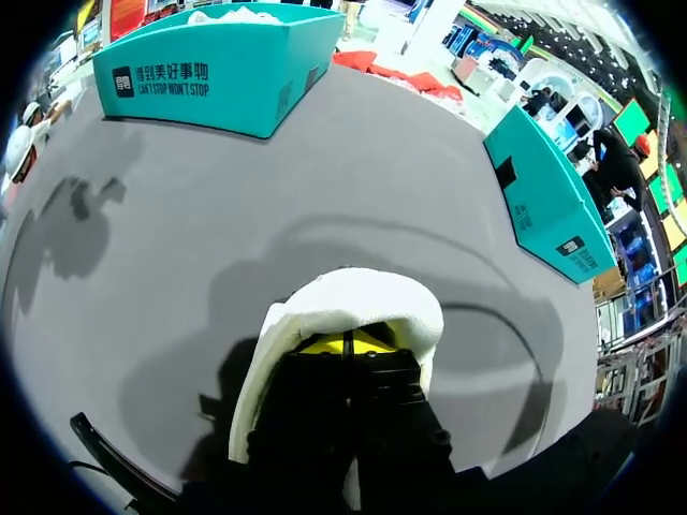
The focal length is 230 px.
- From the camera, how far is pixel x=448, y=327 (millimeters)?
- 199 mm
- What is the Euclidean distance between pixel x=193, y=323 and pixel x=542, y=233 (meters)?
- 0.448 m
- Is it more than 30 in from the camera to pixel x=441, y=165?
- No
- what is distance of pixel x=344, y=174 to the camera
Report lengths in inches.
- 9.5 in
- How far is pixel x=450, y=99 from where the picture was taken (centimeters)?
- 186.8 cm
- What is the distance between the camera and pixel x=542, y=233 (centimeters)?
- 26.2 cm
